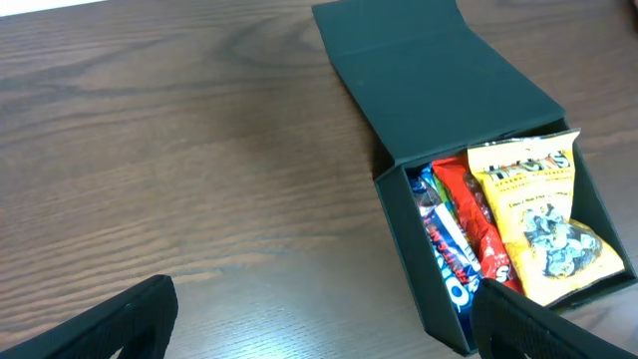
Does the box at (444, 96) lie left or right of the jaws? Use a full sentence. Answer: The lateral correction needed for the box at (444, 96) is to the right.
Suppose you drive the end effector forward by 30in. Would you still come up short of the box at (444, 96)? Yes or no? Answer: no
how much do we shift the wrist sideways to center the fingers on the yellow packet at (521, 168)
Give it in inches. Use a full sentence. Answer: Seen from the wrist camera, the yellow packet at (521, 168) is offset from the fingertips by 8.1in right.
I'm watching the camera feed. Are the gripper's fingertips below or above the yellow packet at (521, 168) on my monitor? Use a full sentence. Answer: The gripper's fingertips appear below the yellow packet at (521, 168) in the shot.
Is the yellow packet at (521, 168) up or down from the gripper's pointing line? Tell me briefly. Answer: Shift down.
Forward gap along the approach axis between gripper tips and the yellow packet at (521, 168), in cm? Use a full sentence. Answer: Measured along the approach axis, the fingertips are short of the yellow packet at (521, 168) by 23.0cm.
